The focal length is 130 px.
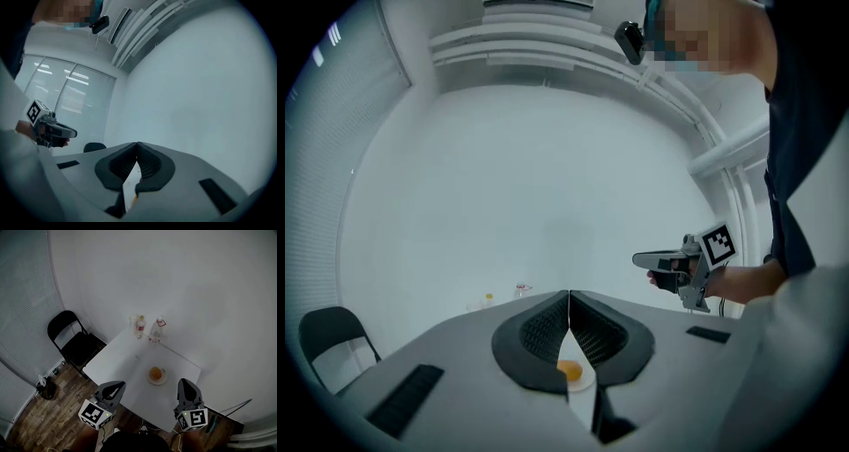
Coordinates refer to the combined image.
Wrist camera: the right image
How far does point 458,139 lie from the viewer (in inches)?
26.59

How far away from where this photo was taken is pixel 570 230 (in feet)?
2.35

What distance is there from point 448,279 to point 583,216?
0.81 meters

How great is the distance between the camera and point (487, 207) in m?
0.64

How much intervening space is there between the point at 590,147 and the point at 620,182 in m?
0.34

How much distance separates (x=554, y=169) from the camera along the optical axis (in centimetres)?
77.8

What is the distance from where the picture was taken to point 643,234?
2.717ft

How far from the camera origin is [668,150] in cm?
119.1

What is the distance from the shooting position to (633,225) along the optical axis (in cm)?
82.3

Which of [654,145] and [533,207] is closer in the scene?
[533,207]

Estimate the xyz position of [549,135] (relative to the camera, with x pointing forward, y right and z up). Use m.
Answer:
(0.835, -0.135, 0.638)

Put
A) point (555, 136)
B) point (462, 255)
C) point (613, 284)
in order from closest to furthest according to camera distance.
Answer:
point (462, 255) → point (613, 284) → point (555, 136)

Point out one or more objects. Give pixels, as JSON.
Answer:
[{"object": "plate", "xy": [584, 382]}, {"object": "food", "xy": [569, 370]}]

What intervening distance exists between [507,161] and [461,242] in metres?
0.53

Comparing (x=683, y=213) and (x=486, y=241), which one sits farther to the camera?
(x=683, y=213)

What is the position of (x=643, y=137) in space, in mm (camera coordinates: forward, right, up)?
(1111, 771, 905)

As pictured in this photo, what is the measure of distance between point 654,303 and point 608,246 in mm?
532

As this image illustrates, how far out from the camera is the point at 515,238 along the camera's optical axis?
0.64 meters
